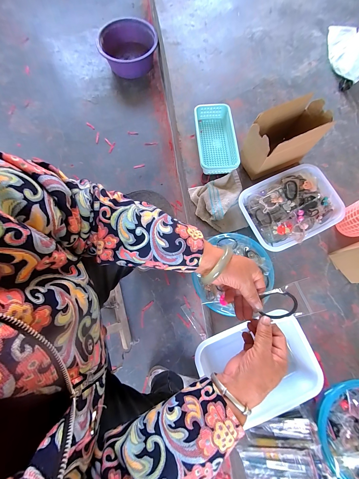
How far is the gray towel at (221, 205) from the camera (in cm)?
66.2
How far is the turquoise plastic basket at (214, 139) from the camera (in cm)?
70.7
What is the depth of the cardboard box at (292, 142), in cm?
63.1
